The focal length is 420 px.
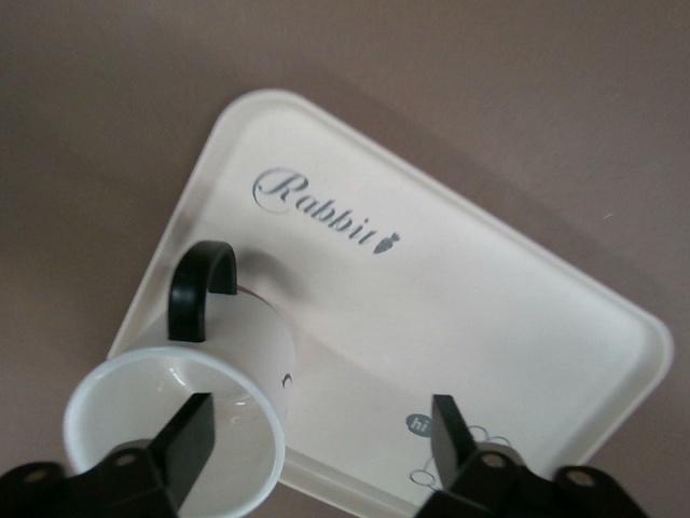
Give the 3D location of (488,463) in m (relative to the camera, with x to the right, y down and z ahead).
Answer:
(0.037, 0.052, 0.108)

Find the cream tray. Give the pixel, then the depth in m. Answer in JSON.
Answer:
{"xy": [464, 291], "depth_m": 0.250}

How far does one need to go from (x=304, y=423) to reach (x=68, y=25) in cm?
26.2

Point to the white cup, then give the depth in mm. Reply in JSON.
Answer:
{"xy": [250, 342], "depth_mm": 198}

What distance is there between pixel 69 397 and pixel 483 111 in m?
0.31

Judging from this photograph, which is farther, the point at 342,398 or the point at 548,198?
the point at 342,398

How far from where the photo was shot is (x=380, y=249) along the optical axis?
24.2 centimetres

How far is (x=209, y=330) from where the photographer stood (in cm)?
19.0

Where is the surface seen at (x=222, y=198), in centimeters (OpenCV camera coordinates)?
(-7.0, -3.7, 23.3)

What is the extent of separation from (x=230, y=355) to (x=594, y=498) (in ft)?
0.45

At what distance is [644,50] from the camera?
0.22m

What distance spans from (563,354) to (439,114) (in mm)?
167

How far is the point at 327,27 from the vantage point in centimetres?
21.2

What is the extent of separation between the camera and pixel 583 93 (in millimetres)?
222

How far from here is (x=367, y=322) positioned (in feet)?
0.84

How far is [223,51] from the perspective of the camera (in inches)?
8.45

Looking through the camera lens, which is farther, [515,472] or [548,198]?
[548,198]

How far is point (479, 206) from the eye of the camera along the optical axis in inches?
9.40
